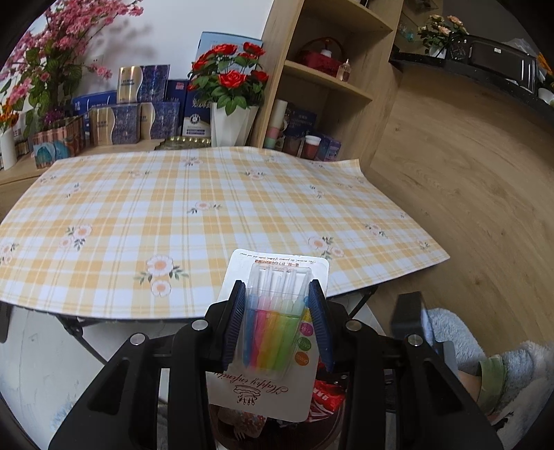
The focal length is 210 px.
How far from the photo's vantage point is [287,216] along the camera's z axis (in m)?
0.43

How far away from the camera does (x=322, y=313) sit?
9.0 cm

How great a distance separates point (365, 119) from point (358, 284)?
736mm

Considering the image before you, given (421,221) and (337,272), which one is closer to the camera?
(337,272)

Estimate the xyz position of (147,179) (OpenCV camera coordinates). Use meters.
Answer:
(-0.295, -0.115, 0.417)

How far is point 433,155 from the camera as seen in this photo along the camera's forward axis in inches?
23.20

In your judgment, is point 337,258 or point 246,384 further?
point 337,258

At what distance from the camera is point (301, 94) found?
2.983 ft

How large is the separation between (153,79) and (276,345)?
909mm

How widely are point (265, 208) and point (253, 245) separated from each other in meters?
0.12

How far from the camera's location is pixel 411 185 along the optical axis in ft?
2.28

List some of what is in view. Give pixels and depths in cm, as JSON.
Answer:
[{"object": "checked table", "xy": [173, 215], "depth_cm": 34.4}, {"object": "candle pack", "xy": [274, 322], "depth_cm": 11.4}]

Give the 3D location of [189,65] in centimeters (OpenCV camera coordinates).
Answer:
(-38.6, -73.4, 68.3)

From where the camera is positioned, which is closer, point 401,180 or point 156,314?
point 156,314

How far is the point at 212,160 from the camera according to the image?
1.906 feet

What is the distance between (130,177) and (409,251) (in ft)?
2.29

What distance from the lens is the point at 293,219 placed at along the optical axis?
427 millimetres

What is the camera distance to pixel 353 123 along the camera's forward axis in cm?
81.7
